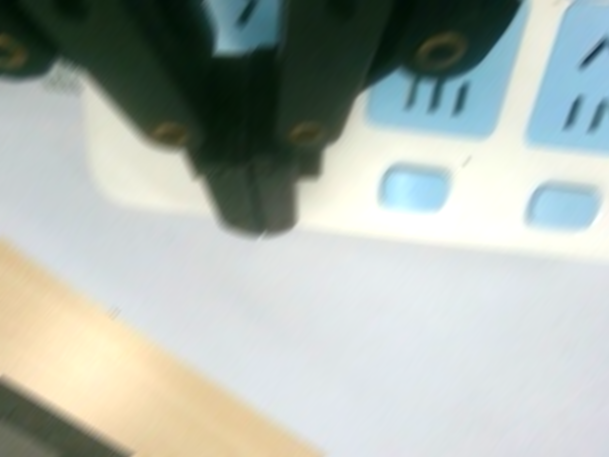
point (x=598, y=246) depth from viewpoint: 4.8 inches
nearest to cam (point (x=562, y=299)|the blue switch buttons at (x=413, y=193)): the blue switch buttons at (x=413, y=193)
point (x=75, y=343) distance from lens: 8.3 inches
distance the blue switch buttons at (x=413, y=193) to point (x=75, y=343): 7.5 inches
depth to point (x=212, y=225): 6.2 inches
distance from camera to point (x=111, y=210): 6.2 inches
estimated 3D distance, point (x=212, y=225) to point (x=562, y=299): 5.5 inches
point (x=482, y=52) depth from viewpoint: 2.3 inches
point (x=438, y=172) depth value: 4.5 inches
